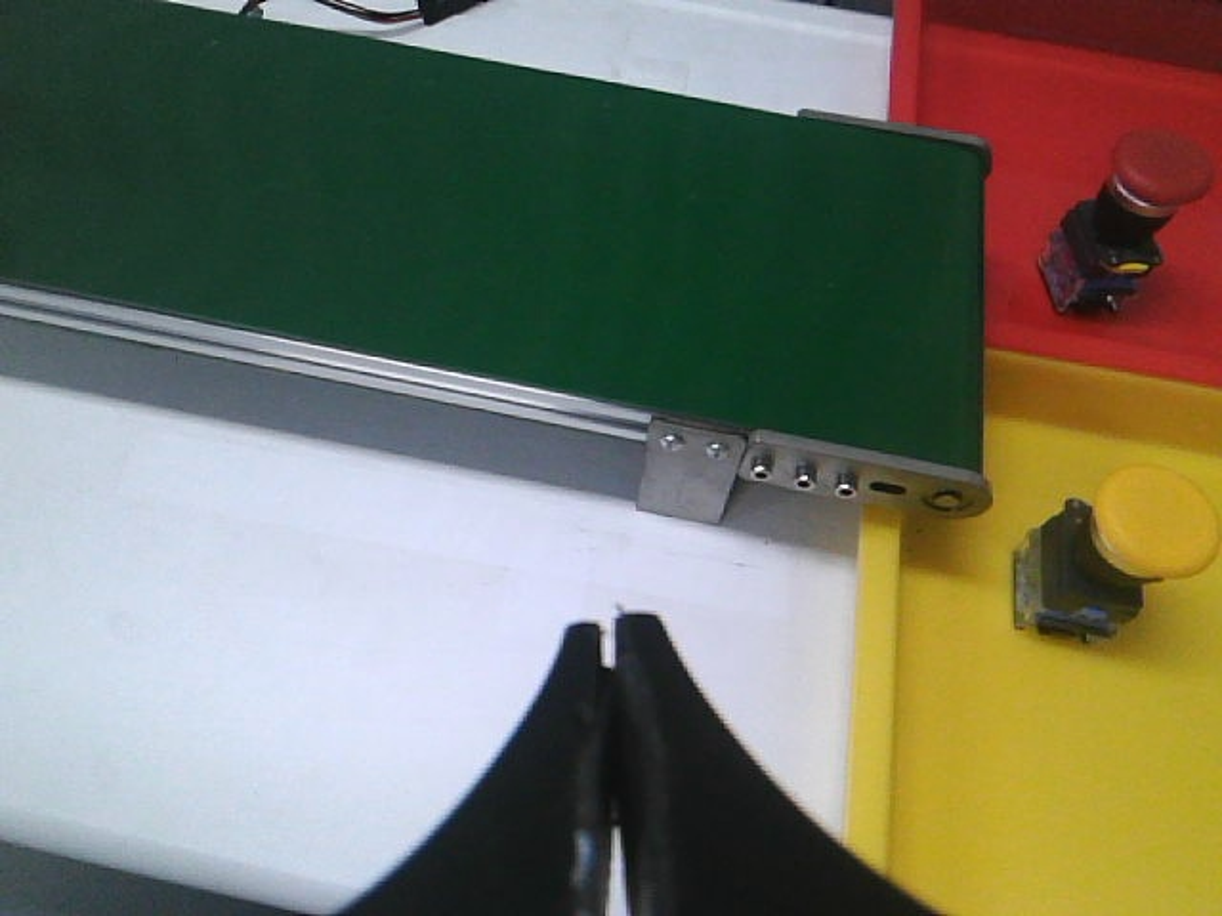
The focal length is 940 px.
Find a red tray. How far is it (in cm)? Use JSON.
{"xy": [1045, 77], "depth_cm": 50.7}
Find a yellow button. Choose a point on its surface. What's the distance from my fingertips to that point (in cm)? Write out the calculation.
Where the fingertips would meet: at (629, 693), depth ≈ 11.7 cm
Yellow button: at (1156, 523), depth ≈ 29.4 cm
Forward = object depth − fingertip depth = 29.4 − 11.7 = 17.7 cm
Right of the fingertips ≈ 16.8 cm
Down from the fingertips ≈ -0.5 cm
Straight-line distance = √(forward² + right² + down²) = √(17.7² + 16.8² + (-0.5)²) = 24.4 cm
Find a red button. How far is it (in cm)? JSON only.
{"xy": [1159, 166], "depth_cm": 36.8}
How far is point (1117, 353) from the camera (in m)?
0.38
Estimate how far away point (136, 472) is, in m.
0.37
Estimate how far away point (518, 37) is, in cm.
50.4
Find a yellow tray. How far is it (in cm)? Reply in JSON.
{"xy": [1051, 768], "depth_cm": 32.8}
